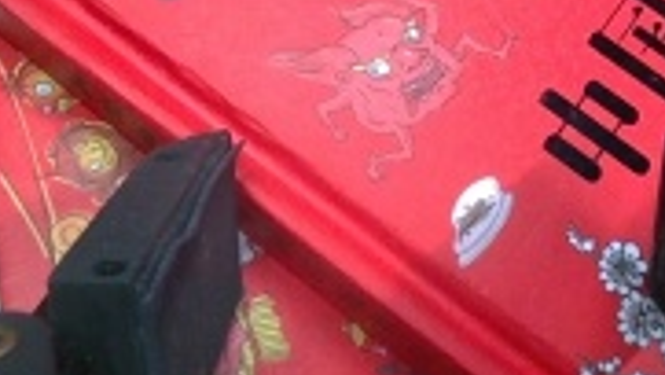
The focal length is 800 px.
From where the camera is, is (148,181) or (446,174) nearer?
(148,181)

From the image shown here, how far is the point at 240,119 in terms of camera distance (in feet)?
0.35

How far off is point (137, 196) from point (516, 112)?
49mm

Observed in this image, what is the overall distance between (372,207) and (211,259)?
0.03 meters

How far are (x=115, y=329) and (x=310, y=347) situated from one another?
4.6 cm

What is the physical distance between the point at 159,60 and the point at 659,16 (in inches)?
3.05

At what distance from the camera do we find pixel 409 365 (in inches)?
4.27

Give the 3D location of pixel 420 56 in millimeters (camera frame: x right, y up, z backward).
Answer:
(12, 17, -103)

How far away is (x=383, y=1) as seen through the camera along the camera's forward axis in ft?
0.34

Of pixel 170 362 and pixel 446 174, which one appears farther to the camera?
pixel 446 174

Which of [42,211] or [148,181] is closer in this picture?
[148,181]

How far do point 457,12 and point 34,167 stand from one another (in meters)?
0.06

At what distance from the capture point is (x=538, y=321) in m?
0.10

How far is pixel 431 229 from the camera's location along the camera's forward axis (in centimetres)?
10.7

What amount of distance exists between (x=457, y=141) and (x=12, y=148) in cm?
6.2

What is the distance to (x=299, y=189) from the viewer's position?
104 mm

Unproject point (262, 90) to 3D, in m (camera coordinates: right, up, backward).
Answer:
(-0.010, 0.014, -0.111)

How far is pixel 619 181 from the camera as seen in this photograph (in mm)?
101

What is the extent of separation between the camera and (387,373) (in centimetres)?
10.8

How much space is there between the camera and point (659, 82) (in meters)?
0.12

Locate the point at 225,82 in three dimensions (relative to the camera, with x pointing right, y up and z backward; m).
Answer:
(-0.014, 0.015, -0.110)
